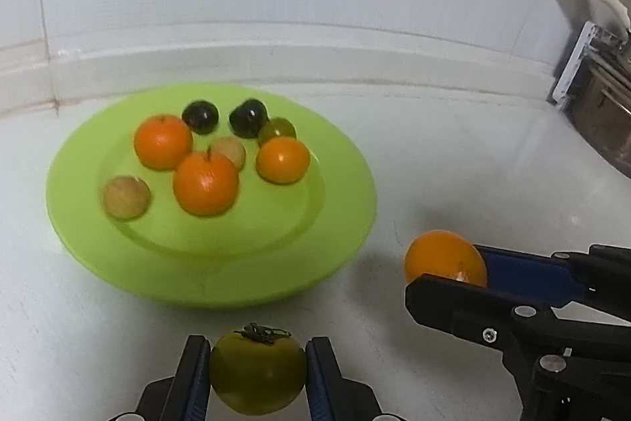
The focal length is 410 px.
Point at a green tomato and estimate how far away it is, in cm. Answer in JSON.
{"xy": [258, 373], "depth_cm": 10.7}
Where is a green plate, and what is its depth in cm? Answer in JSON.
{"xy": [328, 251], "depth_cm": 23.2}
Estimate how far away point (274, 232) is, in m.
0.252
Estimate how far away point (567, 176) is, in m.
0.377
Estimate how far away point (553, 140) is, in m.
0.435
